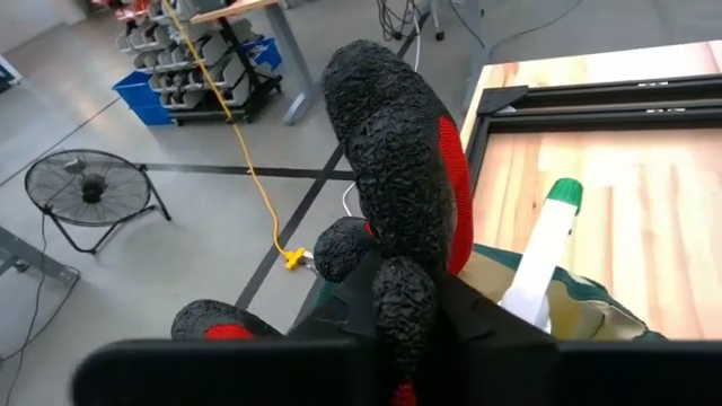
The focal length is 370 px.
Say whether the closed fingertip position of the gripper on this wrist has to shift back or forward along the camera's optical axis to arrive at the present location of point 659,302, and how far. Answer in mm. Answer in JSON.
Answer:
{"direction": "forward", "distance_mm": 175}

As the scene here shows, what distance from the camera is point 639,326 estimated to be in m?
0.150

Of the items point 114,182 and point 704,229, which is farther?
point 114,182

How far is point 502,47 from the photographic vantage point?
2363 millimetres

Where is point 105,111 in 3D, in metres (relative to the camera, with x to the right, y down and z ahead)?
(-2.766, -1.021, 3.868)

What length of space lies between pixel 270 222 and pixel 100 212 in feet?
3.390

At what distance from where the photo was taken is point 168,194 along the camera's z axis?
7.798 feet

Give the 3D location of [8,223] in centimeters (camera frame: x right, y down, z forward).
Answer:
(-257.5, 12.6, 262.1)

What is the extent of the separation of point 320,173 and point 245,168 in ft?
1.906

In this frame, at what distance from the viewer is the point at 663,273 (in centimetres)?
29.9

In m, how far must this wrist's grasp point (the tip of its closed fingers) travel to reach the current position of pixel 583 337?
0.110

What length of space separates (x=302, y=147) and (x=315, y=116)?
1.100ft

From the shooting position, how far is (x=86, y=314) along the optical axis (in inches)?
71.24

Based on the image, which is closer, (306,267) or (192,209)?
(306,267)

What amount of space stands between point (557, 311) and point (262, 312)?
145.3 centimetres

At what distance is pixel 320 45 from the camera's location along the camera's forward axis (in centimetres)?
324.9

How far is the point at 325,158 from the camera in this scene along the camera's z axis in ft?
6.975

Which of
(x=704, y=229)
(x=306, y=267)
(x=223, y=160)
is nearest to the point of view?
(x=704, y=229)

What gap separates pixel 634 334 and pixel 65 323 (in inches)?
93.12

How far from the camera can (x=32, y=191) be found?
1.876 metres

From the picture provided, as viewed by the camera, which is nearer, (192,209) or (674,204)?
(674,204)

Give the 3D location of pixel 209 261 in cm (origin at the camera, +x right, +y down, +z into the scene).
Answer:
(-76.9, 27.2, 181.1)

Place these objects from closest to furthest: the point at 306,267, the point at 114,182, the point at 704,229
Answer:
the point at 704,229 → the point at 306,267 → the point at 114,182

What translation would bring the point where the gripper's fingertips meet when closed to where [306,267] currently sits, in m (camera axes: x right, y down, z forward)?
(-0.259, 0.246, 1.471)

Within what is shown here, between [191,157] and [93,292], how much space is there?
1099mm

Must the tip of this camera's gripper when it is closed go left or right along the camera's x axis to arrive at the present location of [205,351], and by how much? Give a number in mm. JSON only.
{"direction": "left", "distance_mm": 26}

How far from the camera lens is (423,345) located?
68 mm
